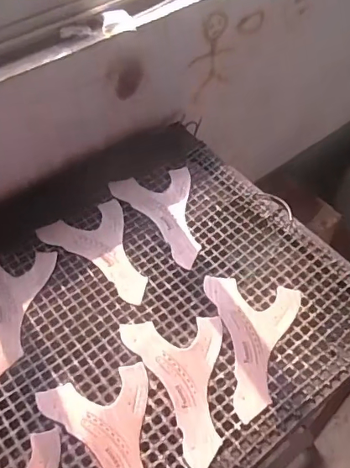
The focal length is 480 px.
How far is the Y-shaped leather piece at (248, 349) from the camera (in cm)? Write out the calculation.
Edge pixels: (236, 282), (236, 413)
Real size ≈ 19.9 cm
Apparent size = 413 - 282 = 131 px
Distance = focal length · real size / apparent size = 480 · 19.9 / 131 = 72.9 cm
